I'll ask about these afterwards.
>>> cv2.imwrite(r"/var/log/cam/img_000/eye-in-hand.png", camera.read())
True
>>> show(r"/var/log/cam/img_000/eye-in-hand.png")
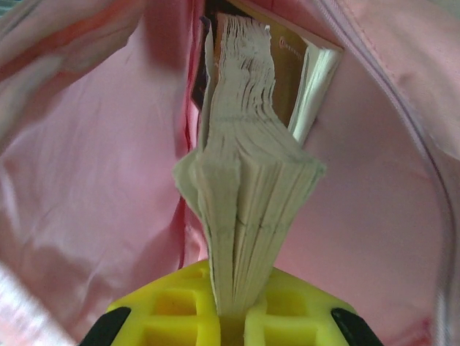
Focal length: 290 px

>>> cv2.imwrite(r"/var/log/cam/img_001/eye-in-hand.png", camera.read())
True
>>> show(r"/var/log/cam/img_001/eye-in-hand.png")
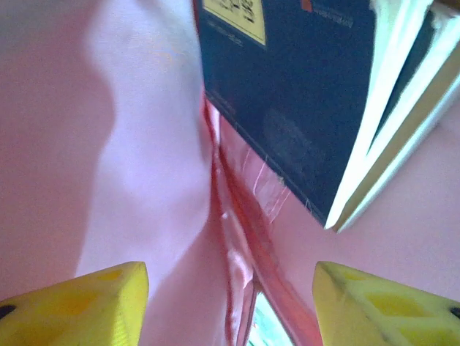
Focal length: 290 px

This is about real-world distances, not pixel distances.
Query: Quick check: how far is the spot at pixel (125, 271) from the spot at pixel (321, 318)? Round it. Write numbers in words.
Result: six centimetres
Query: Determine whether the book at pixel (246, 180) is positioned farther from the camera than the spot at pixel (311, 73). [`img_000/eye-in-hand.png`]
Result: no
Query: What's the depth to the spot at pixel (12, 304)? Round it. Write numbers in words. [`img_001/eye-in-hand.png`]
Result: six centimetres
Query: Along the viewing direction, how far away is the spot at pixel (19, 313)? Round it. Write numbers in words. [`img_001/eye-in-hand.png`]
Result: six centimetres
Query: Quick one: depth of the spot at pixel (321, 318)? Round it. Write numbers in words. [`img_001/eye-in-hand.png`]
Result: nine centimetres
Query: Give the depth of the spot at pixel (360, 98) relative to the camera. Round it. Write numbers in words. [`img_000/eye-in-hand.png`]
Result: seventeen centimetres
